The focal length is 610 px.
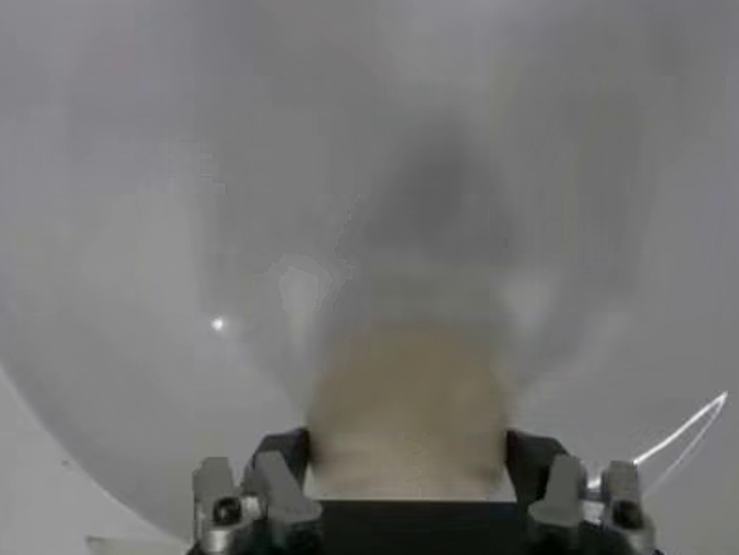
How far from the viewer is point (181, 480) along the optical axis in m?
0.233

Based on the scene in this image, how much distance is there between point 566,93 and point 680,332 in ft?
0.362

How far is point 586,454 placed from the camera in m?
0.256

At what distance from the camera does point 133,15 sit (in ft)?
0.709

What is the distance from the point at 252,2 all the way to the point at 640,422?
9.04 inches

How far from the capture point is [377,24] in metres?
0.230

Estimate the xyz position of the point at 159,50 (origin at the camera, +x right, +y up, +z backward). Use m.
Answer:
(-0.075, 0.081, -0.220)

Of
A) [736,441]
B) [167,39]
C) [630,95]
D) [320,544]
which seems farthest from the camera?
[736,441]

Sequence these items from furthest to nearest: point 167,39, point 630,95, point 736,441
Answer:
point 736,441 > point 630,95 > point 167,39

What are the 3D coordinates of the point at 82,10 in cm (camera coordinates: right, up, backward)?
(-9.8, 9.1, -20.9)

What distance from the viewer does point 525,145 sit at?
0.241 m

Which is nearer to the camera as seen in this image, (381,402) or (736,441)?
(381,402)

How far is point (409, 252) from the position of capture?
24.2 cm

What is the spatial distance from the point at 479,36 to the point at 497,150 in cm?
4.4

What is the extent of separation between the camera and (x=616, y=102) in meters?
0.241

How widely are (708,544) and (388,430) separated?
17.1cm

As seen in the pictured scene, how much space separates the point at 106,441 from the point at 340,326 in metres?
0.099

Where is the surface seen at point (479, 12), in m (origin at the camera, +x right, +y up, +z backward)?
(0.042, 0.100, -0.232)

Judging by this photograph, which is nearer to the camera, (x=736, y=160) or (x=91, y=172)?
(x=91, y=172)

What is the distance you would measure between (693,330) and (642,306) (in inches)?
0.97

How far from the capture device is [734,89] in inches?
9.31

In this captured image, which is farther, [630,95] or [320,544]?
[630,95]

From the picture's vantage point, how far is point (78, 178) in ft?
0.719
